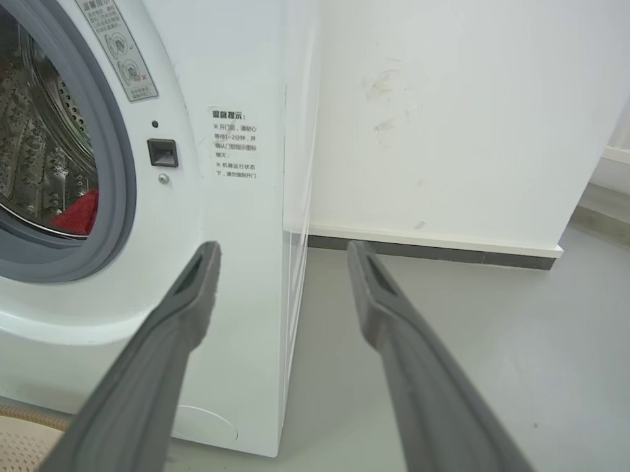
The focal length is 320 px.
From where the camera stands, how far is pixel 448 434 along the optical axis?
0.061 metres

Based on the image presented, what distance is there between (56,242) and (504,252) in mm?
1013

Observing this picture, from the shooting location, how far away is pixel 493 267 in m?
0.972

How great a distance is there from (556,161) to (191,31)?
0.890m

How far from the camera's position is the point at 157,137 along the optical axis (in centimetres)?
24.1

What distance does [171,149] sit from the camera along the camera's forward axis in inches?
9.58

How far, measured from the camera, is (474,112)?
0.762 m

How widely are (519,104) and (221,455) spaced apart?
904 mm

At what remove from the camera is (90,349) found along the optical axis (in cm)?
36.8

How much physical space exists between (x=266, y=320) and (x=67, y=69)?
265 millimetres

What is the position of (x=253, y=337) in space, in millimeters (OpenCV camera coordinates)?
(-64, 105, 331)

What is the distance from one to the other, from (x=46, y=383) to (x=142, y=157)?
42.6cm

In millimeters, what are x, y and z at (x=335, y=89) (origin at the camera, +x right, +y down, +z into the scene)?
(45, -344, 761)

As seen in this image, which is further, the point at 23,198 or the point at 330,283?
the point at 330,283

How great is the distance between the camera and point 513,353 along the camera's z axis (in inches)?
28.50

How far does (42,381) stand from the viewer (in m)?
0.430

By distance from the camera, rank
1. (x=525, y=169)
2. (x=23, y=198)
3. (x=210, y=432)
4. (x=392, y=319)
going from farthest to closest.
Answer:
(x=525, y=169)
(x=23, y=198)
(x=210, y=432)
(x=392, y=319)

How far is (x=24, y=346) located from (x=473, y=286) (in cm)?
95.1

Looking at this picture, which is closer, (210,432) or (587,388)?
(210,432)

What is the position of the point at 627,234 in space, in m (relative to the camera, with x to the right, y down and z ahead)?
(1.028, -0.005, 1.139)

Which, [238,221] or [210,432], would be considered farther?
[210,432]

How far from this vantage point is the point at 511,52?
693 mm

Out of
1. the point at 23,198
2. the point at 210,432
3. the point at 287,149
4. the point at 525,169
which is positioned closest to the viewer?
the point at 287,149
